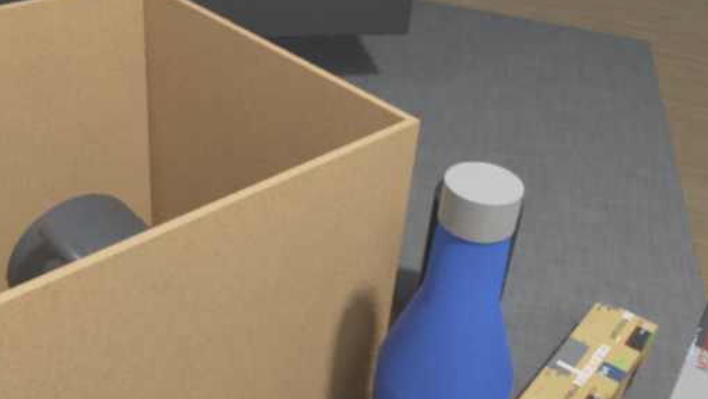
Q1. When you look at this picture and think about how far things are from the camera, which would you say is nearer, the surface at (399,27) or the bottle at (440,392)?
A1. the bottle at (440,392)

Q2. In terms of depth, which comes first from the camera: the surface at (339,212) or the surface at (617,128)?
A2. the surface at (339,212)

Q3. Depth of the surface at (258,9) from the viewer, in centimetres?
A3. 78.3 centimetres

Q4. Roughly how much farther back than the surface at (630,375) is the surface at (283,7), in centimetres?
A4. 23.8 centimetres

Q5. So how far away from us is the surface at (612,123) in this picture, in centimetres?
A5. 90.5 centimetres

